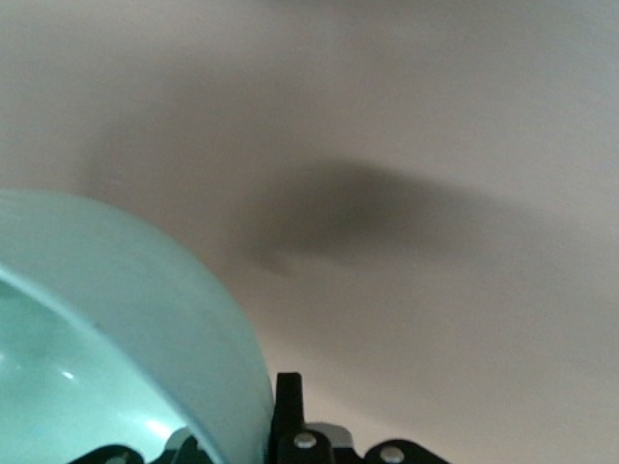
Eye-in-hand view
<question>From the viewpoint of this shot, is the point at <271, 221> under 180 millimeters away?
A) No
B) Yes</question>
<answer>A</answer>
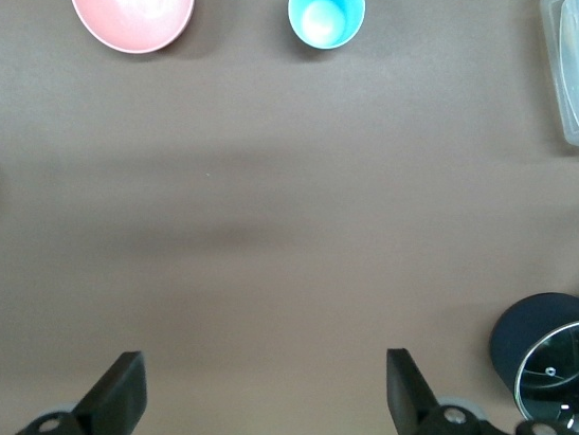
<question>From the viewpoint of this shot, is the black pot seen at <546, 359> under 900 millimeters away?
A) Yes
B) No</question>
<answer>A</answer>
